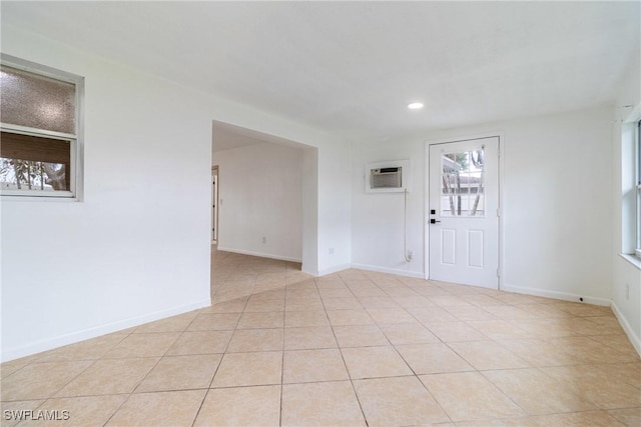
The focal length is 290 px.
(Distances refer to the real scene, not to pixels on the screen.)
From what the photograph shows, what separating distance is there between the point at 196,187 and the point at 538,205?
3.91 meters

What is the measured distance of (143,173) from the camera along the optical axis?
2.54m

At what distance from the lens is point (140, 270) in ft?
8.28

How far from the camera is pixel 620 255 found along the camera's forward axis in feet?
8.85

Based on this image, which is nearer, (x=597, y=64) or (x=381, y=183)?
(x=597, y=64)

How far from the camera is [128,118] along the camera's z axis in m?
2.45

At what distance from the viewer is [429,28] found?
1.87 m

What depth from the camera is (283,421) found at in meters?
1.42

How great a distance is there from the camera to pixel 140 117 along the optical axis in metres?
2.52

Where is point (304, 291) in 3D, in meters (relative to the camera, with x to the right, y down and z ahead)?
(-0.20, 0.99, 3.66)

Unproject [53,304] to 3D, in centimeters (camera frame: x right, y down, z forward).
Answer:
(-193, 66, 209)

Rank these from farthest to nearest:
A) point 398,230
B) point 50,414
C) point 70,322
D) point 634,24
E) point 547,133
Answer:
point 398,230
point 547,133
point 70,322
point 634,24
point 50,414

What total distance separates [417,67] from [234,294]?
121 inches

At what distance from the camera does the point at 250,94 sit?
297 cm

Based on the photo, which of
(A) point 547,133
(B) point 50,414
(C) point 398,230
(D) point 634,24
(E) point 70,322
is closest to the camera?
(B) point 50,414

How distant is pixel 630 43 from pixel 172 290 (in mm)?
4088

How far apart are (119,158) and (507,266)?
4.40 m

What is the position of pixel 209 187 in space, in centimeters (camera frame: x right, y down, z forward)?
(-115, -27, 301)

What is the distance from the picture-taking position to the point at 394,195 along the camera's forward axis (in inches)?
183

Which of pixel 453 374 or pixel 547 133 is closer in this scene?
pixel 453 374

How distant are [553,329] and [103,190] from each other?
13.0 feet

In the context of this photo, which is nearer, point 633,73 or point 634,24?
point 634,24

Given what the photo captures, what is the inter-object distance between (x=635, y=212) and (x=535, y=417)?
2378 mm
